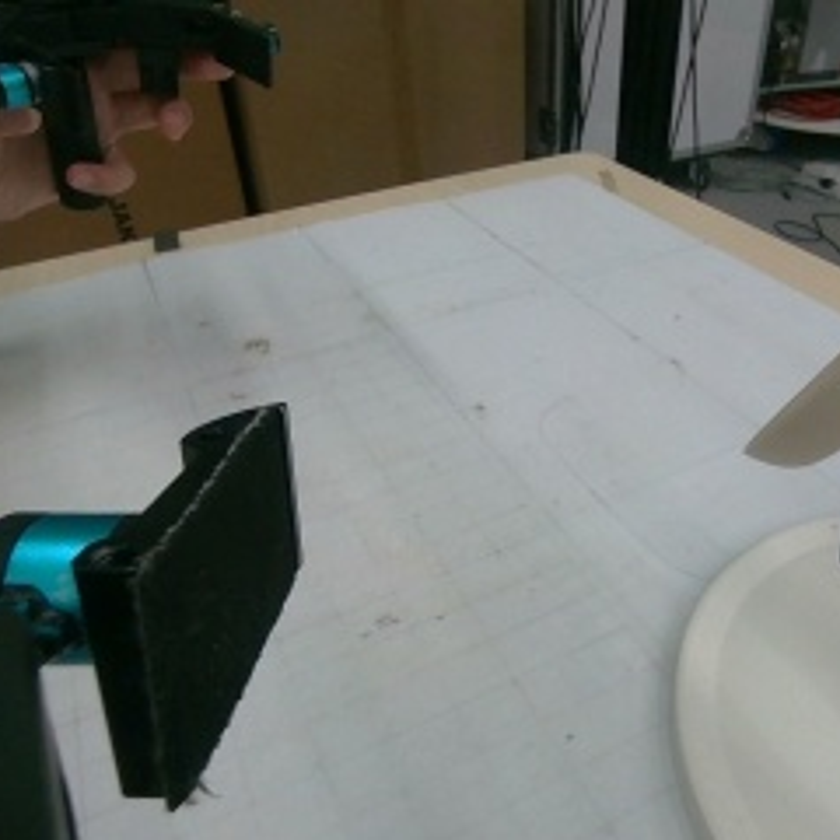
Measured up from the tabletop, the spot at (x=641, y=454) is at 0 mm.
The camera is 231 mm above the tabletop.
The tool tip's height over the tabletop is 161 mm.
